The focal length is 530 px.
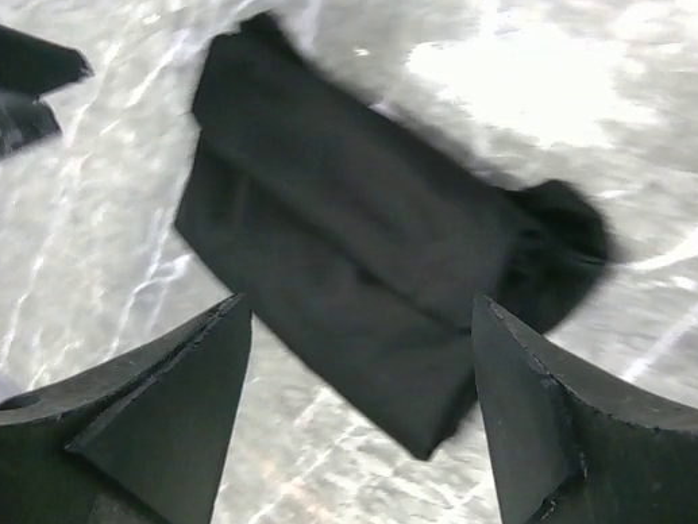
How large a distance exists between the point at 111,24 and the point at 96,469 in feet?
1.405

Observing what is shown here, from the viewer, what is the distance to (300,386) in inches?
14.39

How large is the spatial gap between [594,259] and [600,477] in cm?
18.5

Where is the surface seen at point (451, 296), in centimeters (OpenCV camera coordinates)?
(4.7, 1.6, 24.2)

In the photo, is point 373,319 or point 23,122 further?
point 373,319

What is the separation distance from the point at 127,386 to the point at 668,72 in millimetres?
232

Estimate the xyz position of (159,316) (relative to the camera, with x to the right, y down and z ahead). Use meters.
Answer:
(-0.153, 0.044, 0.442)

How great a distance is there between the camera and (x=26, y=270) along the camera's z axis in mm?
560

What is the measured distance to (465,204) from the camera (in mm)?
225

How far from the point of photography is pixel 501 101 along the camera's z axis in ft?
0.830

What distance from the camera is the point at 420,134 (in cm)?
28.1

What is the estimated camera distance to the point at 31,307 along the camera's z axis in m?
0.568

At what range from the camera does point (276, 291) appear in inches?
12.44

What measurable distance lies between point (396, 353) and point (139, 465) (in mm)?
200

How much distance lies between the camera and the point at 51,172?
1.637 feet

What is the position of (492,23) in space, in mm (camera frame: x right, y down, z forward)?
(69, -115, 248)

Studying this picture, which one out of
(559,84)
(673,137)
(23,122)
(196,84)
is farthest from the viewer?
(196,84)

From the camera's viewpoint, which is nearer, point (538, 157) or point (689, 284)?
point (689, 284)

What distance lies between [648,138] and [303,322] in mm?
199

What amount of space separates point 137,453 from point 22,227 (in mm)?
556

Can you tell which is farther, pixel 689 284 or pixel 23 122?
pixel 689 284

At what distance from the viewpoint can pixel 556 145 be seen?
0.242 meters

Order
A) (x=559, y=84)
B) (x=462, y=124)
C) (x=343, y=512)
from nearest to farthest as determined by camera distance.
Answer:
1. (x=559, y=84)
2. (x=462, y=124)
3. (x=343, y=512)
